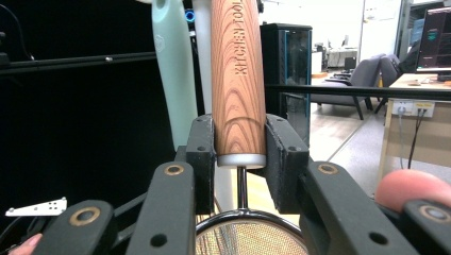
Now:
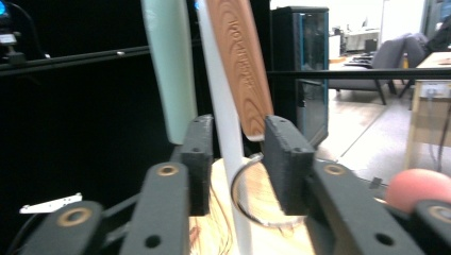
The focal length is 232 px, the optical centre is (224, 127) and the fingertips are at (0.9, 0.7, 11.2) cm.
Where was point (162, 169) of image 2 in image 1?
[169, 168]
